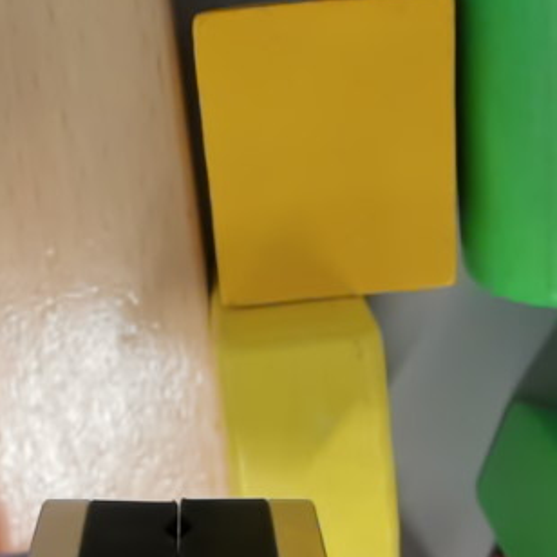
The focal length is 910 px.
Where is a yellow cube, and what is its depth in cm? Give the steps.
Pixel: (328, 93)
Edges: (322, 0), (350, 293)
Size in pixels = √((350 - 322)² + (293 - 0)²) = 294 px
Physical size ≈ 4.0 cm
Depth = focal length × physical size / size in pixels = 910 × 4.0 / 294 = 12.4 cm
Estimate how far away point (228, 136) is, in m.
0.122
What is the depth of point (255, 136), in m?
0.122
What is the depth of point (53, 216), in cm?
13.6
